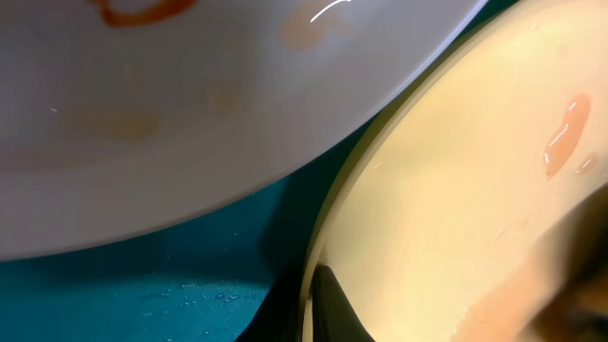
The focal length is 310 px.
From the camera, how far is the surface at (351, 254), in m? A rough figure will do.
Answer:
0.09
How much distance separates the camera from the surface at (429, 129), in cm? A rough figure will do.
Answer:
8
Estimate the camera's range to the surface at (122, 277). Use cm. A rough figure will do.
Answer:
8
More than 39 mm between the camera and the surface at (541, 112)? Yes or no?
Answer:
yes
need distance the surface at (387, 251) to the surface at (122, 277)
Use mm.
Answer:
76
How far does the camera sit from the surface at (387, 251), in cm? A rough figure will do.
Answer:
10
